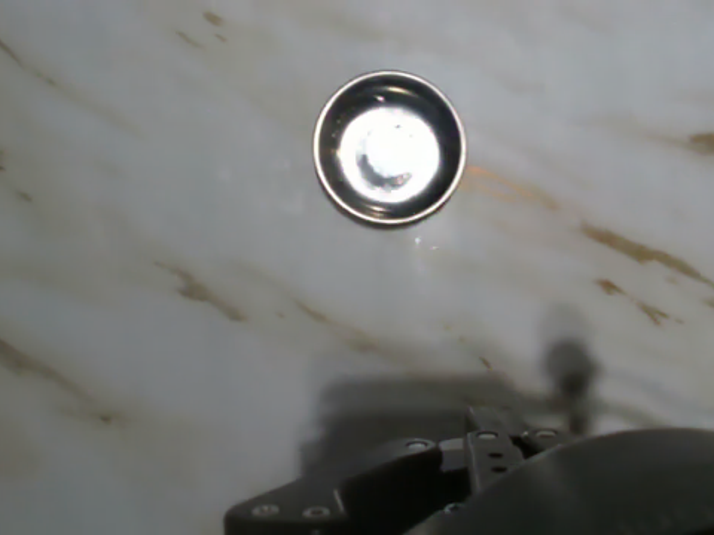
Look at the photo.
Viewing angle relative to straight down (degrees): 2
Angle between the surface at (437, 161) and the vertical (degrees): 86
